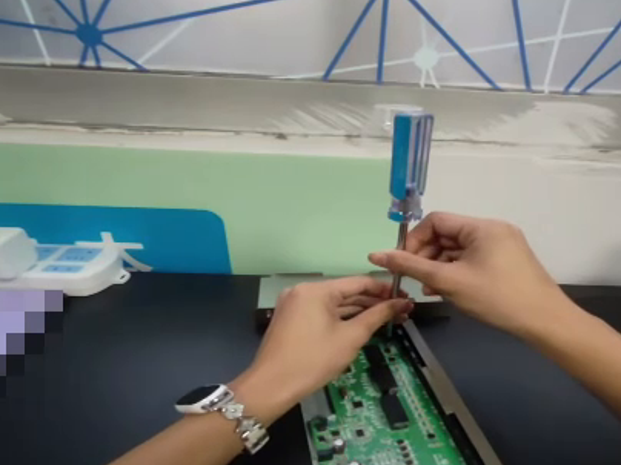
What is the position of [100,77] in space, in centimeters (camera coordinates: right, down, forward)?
(-19.5, -19.3, 49.9)

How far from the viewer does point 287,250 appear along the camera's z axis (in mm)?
501

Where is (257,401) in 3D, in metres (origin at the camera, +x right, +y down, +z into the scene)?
(-0.029, 0.126, 0.269)

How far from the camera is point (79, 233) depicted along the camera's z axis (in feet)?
1.73

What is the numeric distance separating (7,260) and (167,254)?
0.451 ft

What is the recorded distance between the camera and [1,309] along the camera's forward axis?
43.5 centimetres

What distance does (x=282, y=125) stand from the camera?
498 mm

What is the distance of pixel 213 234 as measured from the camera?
1.678 ft

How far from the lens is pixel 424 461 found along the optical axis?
0.28m

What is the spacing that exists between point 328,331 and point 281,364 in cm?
4.0

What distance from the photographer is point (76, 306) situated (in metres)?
0.48

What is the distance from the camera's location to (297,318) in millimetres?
305

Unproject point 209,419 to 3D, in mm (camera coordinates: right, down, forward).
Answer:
(-52, 130, 252)

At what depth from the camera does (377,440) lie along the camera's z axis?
29.3cm
